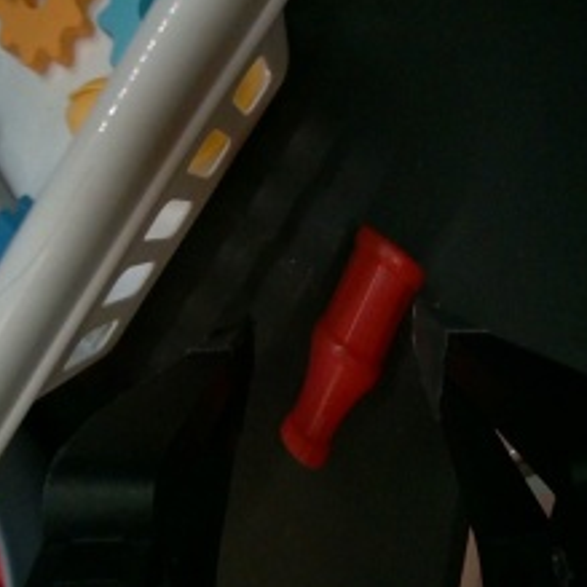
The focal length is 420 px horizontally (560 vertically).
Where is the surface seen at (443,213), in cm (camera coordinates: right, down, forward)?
(5.5, -2.2, 15.0)

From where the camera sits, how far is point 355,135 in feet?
0.51

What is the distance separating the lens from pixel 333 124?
155mm

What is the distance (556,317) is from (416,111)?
0.07 metres

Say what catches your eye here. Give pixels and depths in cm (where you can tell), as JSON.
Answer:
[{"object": "white basket", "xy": [129, 127]}, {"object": "ketchup", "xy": [349, 347], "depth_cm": 13.9}]

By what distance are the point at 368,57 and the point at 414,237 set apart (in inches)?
2.06

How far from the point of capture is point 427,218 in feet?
0.49

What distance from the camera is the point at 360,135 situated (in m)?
0.15

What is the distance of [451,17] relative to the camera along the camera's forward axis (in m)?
0.15

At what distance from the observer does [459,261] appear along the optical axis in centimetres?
15.0

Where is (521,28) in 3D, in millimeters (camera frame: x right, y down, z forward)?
(81, -70, 142)

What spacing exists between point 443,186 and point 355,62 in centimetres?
4.7

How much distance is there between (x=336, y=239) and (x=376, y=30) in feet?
0.19

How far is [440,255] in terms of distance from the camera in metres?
0.15

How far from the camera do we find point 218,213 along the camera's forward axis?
165mm
